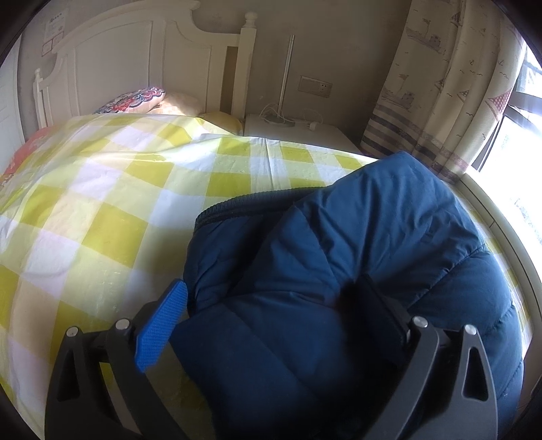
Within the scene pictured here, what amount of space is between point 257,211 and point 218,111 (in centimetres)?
95.2

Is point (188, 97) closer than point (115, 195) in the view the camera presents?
No

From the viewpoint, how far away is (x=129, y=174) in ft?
0.669

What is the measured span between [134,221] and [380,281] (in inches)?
8.60

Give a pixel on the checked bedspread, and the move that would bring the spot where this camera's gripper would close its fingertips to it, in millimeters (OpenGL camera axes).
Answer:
[101,209], offset (-168, 48, -27)

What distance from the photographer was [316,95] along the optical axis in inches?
36.33

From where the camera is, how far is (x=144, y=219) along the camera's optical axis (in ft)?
0.624

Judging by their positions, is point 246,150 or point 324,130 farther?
point 324,130

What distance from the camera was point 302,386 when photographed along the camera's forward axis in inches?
2.62

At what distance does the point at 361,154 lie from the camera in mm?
816

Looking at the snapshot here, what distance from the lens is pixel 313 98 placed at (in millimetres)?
933

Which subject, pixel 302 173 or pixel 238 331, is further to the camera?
pixel 302 173

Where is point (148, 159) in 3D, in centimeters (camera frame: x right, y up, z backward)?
(-16.3, 8.5, -23.7)

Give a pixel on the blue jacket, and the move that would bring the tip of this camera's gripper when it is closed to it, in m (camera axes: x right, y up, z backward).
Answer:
(356, 264), offset (0.047, 0.012, 0.025)

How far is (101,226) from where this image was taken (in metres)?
0.150

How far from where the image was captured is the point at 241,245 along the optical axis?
0.122 meters

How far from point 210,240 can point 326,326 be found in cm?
8.0

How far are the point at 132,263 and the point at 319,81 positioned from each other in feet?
3.609

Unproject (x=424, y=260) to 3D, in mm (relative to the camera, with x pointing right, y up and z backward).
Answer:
(95, -23, -102)
